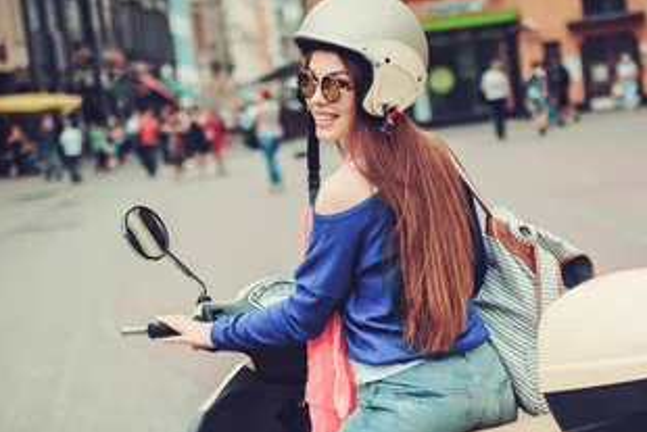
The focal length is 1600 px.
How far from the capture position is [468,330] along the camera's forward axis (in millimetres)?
3411

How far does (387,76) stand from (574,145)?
26941 millimetres

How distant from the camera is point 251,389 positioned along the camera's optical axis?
12.4 feet

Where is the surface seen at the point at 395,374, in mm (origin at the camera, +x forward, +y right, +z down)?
(3351, 151, 333)

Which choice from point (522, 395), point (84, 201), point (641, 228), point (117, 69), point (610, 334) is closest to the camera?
point (610, 334)

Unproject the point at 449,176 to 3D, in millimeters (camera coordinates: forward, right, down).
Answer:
(3429, 271, -85)

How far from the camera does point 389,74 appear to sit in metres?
3.37

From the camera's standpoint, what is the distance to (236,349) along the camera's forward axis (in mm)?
3539

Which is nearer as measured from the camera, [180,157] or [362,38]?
[362,38]

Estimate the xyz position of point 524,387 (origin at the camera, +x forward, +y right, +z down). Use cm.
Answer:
(342, 43, 37)

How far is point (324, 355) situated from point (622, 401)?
2.68 ft

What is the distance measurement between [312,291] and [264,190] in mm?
23105

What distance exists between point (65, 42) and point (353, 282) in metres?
57.8

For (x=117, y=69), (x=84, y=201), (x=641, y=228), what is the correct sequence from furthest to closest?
(x=117, y=69) → (x=84, y=201) → (x=641, y=228)

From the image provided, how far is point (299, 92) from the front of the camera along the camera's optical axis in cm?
355

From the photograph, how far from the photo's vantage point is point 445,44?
165 ft

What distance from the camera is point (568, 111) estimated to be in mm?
42337

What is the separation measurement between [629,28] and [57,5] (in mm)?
21443

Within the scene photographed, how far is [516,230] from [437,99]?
153ft

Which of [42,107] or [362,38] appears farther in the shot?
[42,107]

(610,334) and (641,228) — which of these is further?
(641,228)

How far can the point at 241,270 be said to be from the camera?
14386 mm

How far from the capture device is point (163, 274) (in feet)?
50.2
